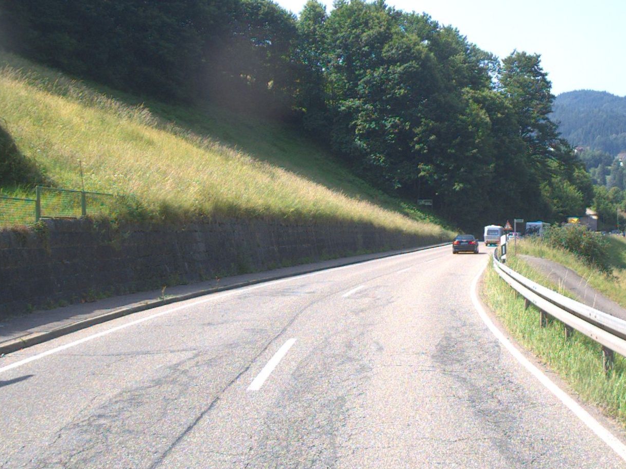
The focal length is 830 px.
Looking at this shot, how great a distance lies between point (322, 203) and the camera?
147 feet

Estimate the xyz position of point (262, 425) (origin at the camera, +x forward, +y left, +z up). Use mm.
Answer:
(6823, 405, -1483)

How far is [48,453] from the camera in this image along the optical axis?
607 centimetres

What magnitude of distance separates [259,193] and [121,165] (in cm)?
1089

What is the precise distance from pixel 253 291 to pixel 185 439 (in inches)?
626

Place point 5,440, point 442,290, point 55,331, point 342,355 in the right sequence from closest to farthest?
1. point 5,440
2. point 342,355
3. point 55,331
4. point 442,290

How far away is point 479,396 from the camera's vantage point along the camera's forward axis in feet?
25.3

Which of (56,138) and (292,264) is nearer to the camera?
(56,138)

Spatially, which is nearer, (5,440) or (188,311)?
(5,440)

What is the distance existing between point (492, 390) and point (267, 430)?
2600 millimetres

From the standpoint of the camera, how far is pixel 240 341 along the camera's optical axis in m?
12.0

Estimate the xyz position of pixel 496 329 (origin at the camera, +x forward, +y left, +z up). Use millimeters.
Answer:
(12899, -2875, -1437)

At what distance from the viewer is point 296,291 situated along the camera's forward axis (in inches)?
858

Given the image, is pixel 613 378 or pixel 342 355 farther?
pixel 342 355

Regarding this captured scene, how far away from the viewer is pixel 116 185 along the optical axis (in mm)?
23670

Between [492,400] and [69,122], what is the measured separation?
27.5 metres

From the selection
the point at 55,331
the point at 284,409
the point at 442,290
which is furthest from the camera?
the point at 442,290

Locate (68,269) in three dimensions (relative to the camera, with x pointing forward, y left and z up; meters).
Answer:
(17.92, 5.10, -0.70)

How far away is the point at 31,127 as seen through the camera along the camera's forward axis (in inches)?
1106

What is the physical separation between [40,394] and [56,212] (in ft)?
33.4

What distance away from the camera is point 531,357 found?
10.3 m

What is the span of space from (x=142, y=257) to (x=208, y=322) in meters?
7.91

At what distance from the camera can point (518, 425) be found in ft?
21.8
